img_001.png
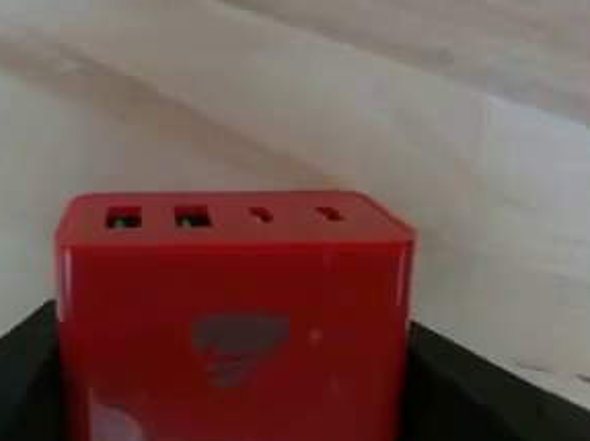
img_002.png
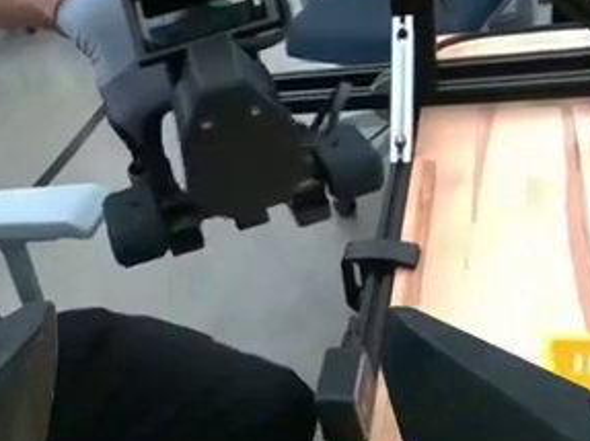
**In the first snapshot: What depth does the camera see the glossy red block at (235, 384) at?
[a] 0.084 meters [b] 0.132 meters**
[a]

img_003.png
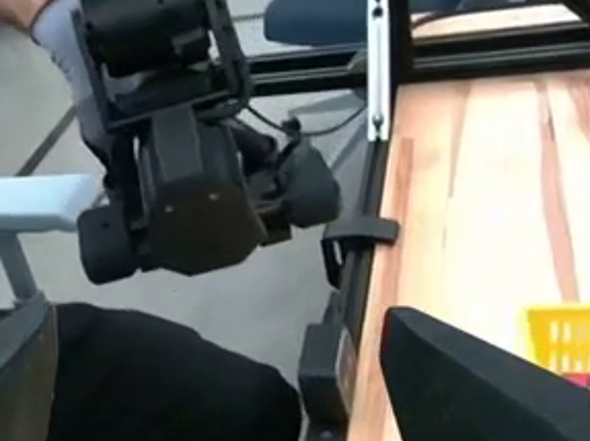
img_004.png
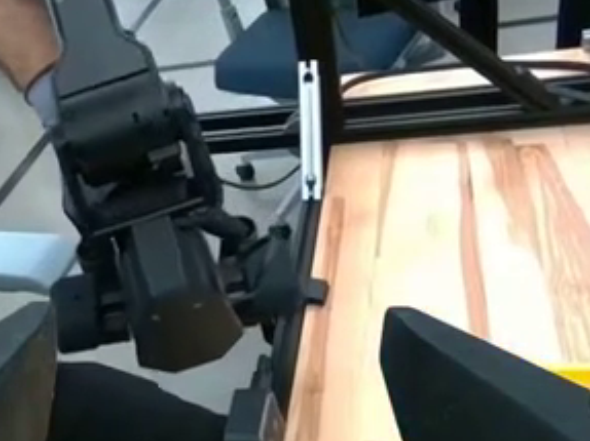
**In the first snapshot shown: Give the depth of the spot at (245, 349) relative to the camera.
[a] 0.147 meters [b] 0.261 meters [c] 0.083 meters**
[c]

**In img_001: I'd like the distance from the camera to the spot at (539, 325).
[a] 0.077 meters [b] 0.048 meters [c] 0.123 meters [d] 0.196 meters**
[c]

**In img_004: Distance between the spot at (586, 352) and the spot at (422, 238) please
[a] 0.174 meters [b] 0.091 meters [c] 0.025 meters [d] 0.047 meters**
[a]

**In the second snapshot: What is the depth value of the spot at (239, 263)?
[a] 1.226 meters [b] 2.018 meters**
[b]

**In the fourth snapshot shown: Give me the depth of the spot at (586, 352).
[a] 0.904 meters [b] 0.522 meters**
[b]

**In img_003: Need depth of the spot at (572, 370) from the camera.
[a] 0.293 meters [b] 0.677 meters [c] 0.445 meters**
[c]

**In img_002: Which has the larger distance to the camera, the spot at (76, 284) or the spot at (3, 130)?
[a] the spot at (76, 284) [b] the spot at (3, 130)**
[b]

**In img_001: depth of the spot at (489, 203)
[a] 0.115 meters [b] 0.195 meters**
[a]

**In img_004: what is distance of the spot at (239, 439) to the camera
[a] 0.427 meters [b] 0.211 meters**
[a]

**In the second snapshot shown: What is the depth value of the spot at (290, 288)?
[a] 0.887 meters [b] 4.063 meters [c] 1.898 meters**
[c]

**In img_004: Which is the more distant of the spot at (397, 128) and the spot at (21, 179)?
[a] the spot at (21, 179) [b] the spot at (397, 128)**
[a]

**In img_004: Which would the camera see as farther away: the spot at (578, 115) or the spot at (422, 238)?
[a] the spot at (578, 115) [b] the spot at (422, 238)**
[a]

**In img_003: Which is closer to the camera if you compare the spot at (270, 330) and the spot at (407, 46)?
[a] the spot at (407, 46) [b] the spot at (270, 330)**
[a]

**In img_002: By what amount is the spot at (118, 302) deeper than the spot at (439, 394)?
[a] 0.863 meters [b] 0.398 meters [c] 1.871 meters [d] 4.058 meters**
[c]

